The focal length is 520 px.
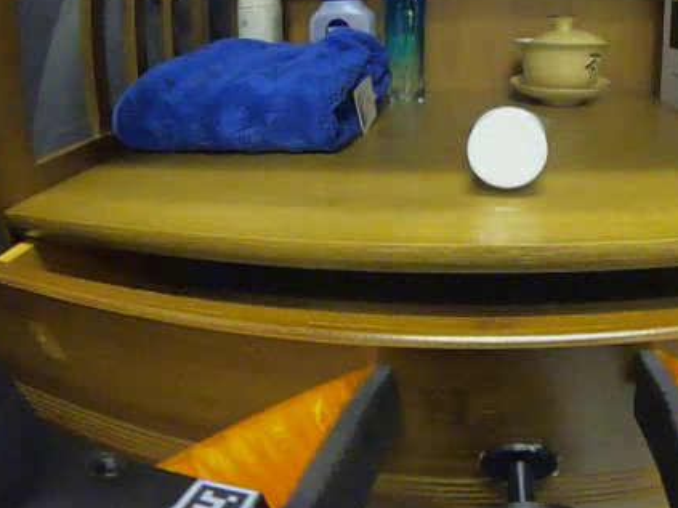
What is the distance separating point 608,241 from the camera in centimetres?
19.4

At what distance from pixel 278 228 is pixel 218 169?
0.107 m

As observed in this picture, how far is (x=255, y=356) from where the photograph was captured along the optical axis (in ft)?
0.566

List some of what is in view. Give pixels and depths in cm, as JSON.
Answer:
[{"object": "saucer", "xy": [563, 95], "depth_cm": 41.1}, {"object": "folded blue towel", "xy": [252, 95], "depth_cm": 32.7}, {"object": "wooden drawer", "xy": [143, 351], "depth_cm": 19.0}, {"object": "white cylinder", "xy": [508, 146], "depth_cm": 23.4}]

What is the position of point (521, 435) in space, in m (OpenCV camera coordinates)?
(0.055, 0.072, 0.161)

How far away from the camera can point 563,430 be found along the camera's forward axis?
15.6cm

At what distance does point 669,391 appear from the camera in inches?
4.37

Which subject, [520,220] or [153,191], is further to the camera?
[153,191]

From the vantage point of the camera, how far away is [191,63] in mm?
392

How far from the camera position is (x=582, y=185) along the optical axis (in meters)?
0.249

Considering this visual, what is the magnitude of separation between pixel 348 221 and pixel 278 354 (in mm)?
96

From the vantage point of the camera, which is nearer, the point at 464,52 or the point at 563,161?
the point at 563,161

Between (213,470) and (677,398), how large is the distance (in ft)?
0.360

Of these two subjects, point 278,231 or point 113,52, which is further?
point 113,52

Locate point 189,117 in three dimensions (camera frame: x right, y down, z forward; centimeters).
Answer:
(-10.6, -9.9, 33.9)

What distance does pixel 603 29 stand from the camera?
1.473ft

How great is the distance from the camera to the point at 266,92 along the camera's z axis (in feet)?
1.068

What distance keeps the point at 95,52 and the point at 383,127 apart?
0.237 metres
